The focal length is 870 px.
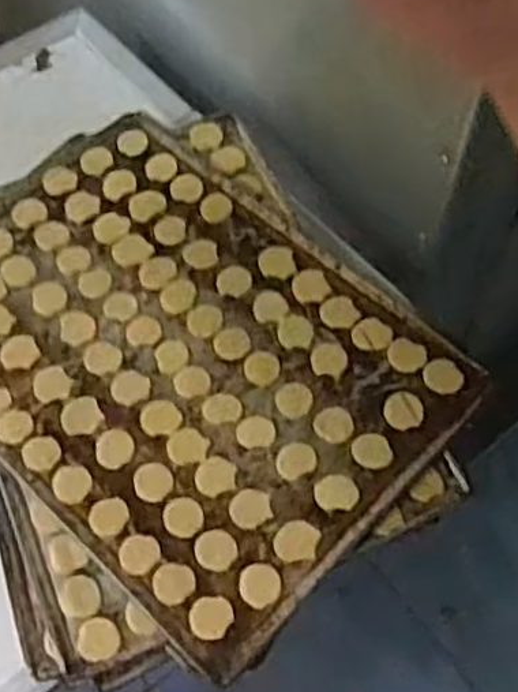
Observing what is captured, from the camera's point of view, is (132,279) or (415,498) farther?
(132,279)

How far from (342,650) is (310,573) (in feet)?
2.582

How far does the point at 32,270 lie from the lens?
77.7cm

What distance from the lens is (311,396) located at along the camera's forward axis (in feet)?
2.353

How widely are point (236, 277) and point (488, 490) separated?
0.881m

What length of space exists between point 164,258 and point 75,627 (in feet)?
1.071

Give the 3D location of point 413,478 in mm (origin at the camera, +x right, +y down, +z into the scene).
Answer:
(120, 102, 680)

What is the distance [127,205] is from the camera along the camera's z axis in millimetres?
817

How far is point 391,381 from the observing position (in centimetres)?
71.9

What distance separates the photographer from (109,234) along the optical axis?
80.0 centimetres

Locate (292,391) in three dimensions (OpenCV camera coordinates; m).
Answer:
(0.027, 0.037, 0.721)

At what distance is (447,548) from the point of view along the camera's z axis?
1515 mm

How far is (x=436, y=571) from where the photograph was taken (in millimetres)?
1518

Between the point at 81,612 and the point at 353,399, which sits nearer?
the point at 81,612

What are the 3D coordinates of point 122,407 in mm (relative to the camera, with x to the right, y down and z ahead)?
(-113, 50, 711)

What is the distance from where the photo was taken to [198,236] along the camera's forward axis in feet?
2.612

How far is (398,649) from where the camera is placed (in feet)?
4.471

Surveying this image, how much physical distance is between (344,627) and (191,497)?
787 mm

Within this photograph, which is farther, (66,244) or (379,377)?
(66,244)

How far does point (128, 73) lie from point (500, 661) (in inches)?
44.19

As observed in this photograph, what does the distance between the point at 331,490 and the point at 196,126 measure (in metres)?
0.400

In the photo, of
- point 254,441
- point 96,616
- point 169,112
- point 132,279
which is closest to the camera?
point 96,616

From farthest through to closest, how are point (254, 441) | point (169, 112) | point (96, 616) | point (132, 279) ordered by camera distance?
point (169, 112) → point (132, 279) → point (254, 441) → point (96, 616)
